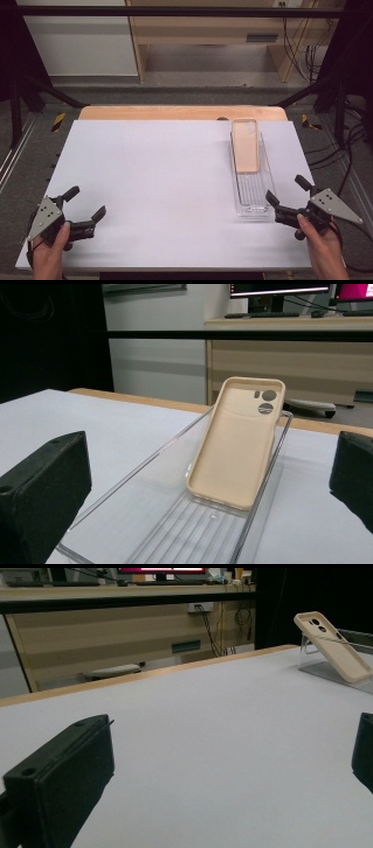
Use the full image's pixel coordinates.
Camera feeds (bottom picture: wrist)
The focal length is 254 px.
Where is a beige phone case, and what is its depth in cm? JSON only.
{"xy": [332, 644], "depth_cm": 47.3}
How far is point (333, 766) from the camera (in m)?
0.248
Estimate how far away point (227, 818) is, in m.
0.196
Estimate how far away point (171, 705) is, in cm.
37.3
